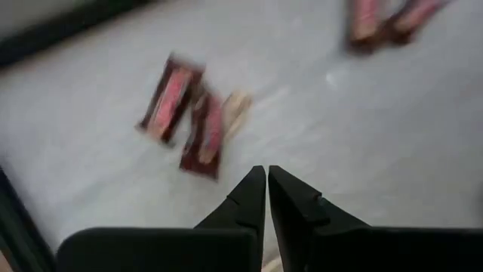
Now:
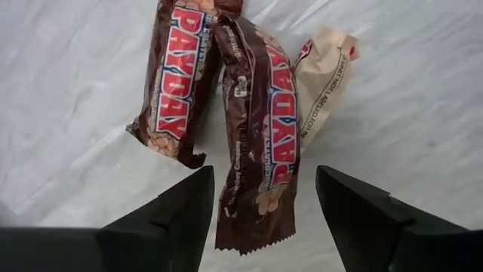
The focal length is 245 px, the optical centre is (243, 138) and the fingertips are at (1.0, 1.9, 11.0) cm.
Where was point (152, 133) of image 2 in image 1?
[150, 126]
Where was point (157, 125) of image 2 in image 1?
[154, 122]
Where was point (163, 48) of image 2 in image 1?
[164, 86]
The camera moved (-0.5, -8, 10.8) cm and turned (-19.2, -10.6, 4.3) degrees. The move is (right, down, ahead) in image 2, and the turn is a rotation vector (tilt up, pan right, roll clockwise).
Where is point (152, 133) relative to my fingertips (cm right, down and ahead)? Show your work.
Same point in image 1: (150, 126)
Lens distortion: small
Without the rotation = (150, 126) rotated by (19.2, 10.6, -4.3) degrees = (191, 48)
Parallax in y = 48 - 133 = -85 px
Pixels from centre = 48 - 138 = -90 px
Depth = (focal length * move down - pixels from centre * move ahead) / parallax = (245 * (-8) - (-90) * 10.8) / (-85) = (-1960 - (-972)) / (-85) = -988 / (-85) = 11.6 cm
Right of the camera = (x - centre x) * depth / focal length = (152 - 243) * 11.6 / 245 = -4.3 cm
Down from the camera = (y - centre y) * depth / focal length = (133 - 138) * 11.6 / 245 = -0.2 cm
From the fingertips = (right, down, depth) - fingertips = (-4.3, -0.2, 11.6) - (1.0, 1.9, 11.0) = (-5.3, -2.1, 0.6) cm
Between the fingers? no
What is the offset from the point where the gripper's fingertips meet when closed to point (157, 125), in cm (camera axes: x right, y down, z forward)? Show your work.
Same point in image 1: (154, 122)
Lens distortion: small
Without the rotation = (154, 122) rotated by (19.2, 10.6, -4.3) degrees = (194, 43)
Parallax in y = 43 - 125 = -82 px
Pixels from centre = 43 - 138 = -95 px
Depth = (focal length * move down - pixels from centre * move ahead) / parallax = (245 * (-8) - (-95) * 10.8) / (-82) = (-1960 - (-1026)) / (-82) = -934 / (-82) = 11.4 cm
Right of the camera = (x - centre x) * depth / focal length = (157 - 243) * 11.4 / 245 = -4.0 cm
Down from the camera = (y - centre y) * depth / focal length = (125 - 138) * 11.4 / 245 = -0.6 cm
From the fingertips = (right, down, depth) - fingertips = (-4.0, -0.6, 11.4) - (1.0, 1.9, 11.0) = (-5.0, -2.5, 0.4) cm
Between the fingers? no
